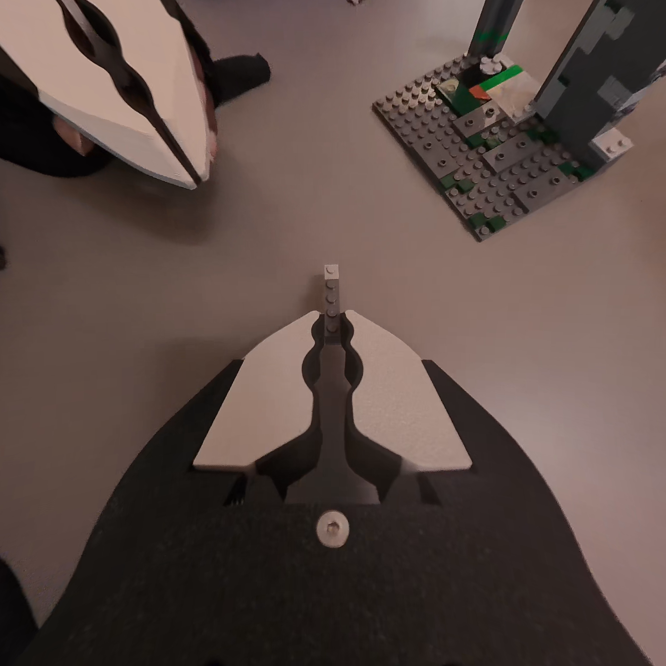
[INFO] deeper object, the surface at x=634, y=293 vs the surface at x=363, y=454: The surface at x=634, y=293.
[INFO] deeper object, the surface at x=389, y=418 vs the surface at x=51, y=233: The surface at x=51, y=233.
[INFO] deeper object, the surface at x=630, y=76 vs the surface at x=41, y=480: The surface at x=41, y=480.
